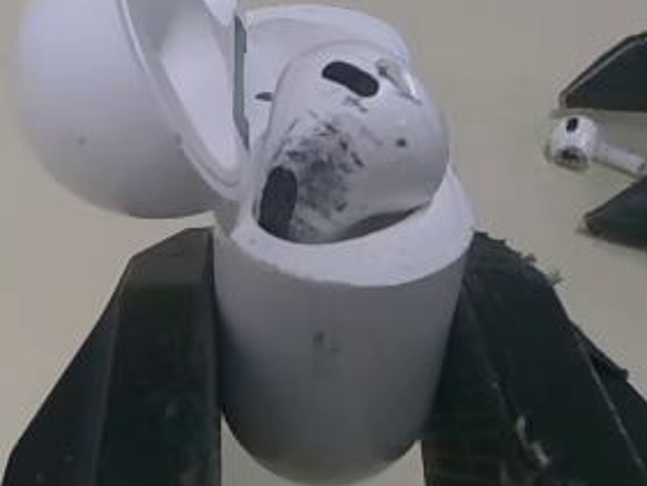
From the look of it, the spot at pixel 434,399 is 3 inches from the camera.
The camera is separated from the spot at pixel 551,210 by 11 inches.
In the comparison between the spot at pixel 565,208 and the spot at pixel 134,173, the closer to the camera is the spot at pixel 134,173.
The depth of the spot at pixel 505,192 is 11 inches.
In this image, the depth of the spot at pixel 261,395 is roughly 3 inches.
The depth of the spot at pixel 307,397 is 3 inches.
